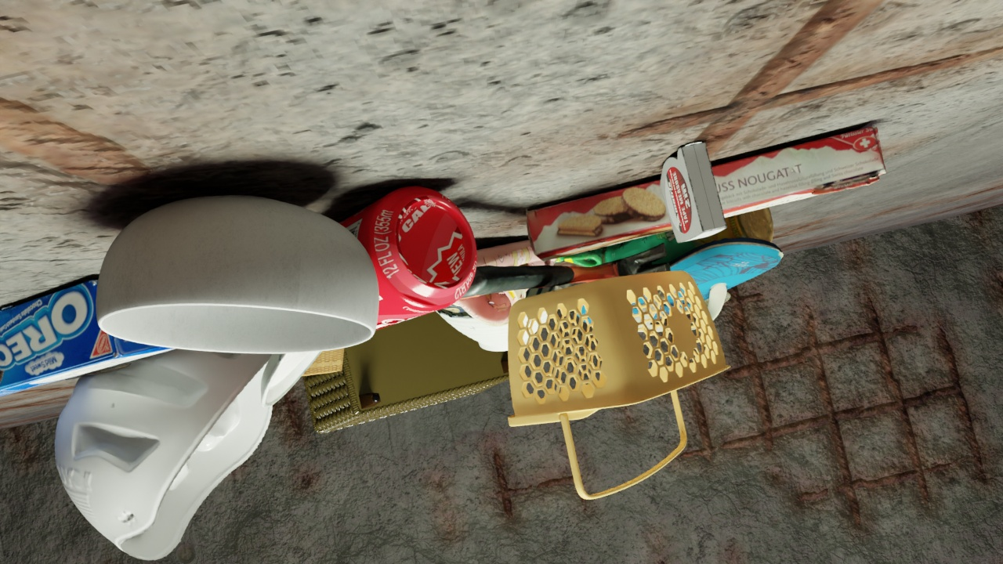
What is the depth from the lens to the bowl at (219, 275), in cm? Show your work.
Edge pixels: (98, 275), (376, 275)
Actual span across the view ≈ 14.2 cm
Span in the image = 376 - 98 = 278 px
Focal length ≈ 720 px
Depth = focal length · actual span / span in the image = 720 · 14.2 / 278 = 36.8 cm
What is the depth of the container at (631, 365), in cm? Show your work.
Edge pixels: (617, 277), (617, 492)
Actual span across the view ≈ 18.1 cm
Span in the image = 492 - 277 = 215 px
Depth = focal length · actual span / span in the image = 720 · 18.1 / 215 = 60.6 cm
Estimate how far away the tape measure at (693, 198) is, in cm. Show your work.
Edge pixels: (680, 147), (702, 238)
Actual span across the view ≈ 6.6 cm
Span in the image = √((702 - 680)² + (238 - 147)²) = 94 px
Depth = focal length · actual span / span in the image = 720 · 6.6 / 94 = 50.6 cm
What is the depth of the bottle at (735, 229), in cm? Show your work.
Edge pixels: (577, 264), (773, 220)
Actual span across the view ≈ 21.9 cm
Span in the image = √((773 - 577)² + (264 - 220)²) = 201 px
Depth = focal length · actual span / span in the image = 720 · 21.9 / 201 = 78.4 cm
